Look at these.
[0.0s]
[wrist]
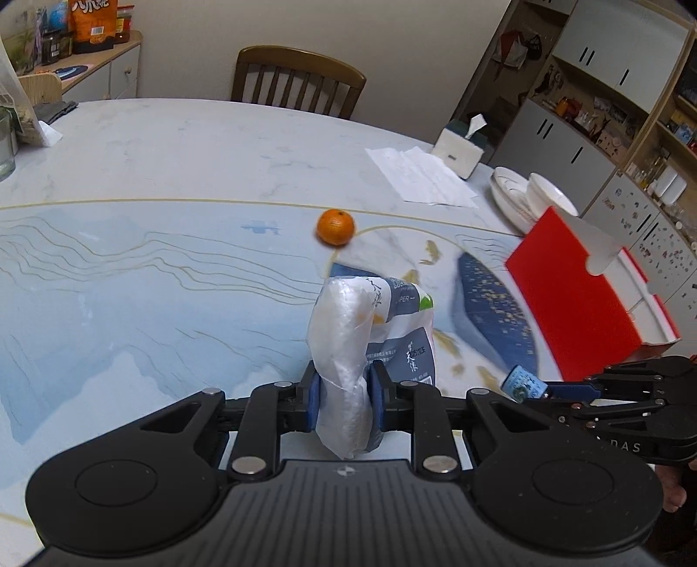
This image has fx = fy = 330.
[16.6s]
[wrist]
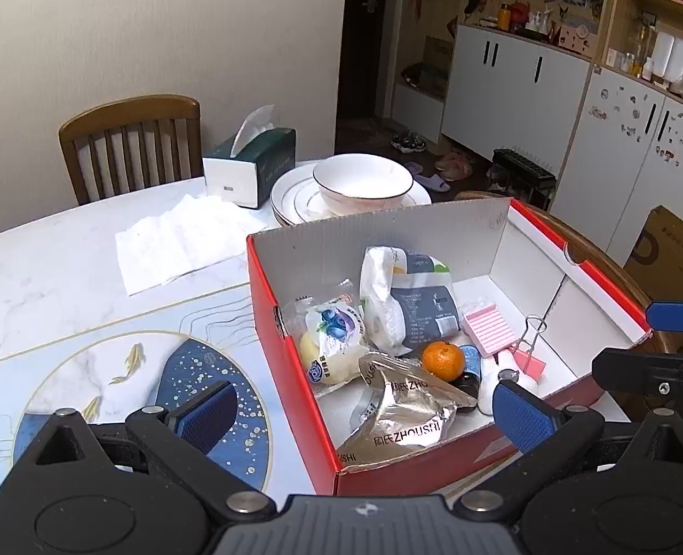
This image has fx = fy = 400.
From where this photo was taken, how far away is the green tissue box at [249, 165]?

Approx. 20.0 inches

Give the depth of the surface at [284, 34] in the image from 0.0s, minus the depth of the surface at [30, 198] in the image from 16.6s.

-5.4 inches

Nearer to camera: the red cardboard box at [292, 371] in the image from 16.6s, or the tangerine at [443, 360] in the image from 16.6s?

The red cardboard box

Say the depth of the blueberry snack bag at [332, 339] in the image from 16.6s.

Approx. 12.3 inches

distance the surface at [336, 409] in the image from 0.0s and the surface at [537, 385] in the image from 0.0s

Approx. 6.8 inches

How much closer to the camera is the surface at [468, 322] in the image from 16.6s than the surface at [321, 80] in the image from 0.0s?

25.2 inches

